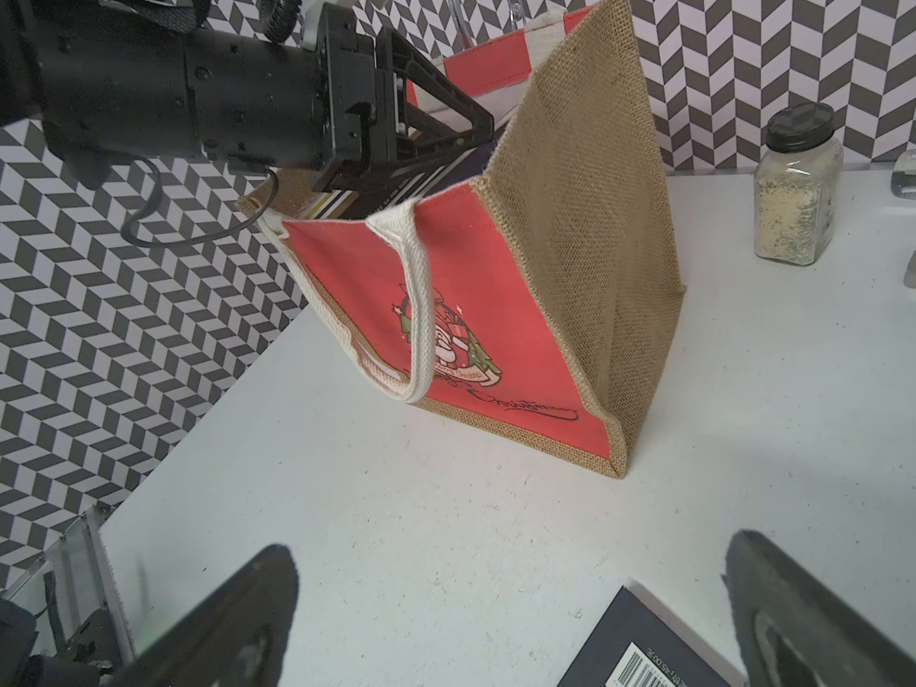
Please say distance from gripper finger tip until the black book at pixel x=650, y=650. Give it in inches. Format: JSON

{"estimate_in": 8.7}

From fingertips to the canvas bag at pixel x=502, y=317, what's the distance, in inches? Format: JSON

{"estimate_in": 6.1}

